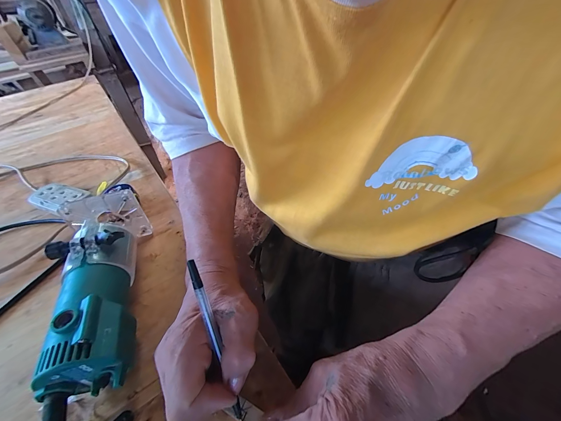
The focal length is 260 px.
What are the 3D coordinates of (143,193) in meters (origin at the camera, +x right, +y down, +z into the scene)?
(-0.258, -0.032, 0.488)

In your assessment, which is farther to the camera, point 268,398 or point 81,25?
point 81,25

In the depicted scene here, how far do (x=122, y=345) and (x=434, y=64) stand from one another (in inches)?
12.42

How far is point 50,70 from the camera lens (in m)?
1.347

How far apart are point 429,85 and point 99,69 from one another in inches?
71.94

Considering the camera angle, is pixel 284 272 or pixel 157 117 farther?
pixel 284 272

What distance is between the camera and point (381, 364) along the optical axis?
192 millimetres

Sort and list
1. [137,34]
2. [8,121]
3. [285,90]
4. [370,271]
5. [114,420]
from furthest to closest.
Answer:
[8,121]
[370,271]
[114,420]
[137,34]
[285,90]

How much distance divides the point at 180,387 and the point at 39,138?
882mm

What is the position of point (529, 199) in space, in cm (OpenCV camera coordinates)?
(17.8, -0.8, 18.5)

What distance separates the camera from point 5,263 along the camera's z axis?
15.05 inches

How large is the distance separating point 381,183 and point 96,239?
12.03 inches

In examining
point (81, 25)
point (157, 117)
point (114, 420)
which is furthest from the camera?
point (81, 25)

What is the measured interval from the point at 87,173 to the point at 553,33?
0.706 m

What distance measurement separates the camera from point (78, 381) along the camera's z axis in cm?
23.1

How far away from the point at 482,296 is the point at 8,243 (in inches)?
25.31

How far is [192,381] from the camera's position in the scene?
18.9 centimetres

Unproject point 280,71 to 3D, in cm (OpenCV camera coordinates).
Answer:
(0.0, -7.8, 14.5)

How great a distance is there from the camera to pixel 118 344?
0.772ft

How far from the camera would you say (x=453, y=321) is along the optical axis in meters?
0.204

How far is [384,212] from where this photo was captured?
216mm

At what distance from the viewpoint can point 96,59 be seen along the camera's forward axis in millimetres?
1401

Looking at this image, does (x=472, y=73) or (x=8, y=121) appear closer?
(x=472, y=73)
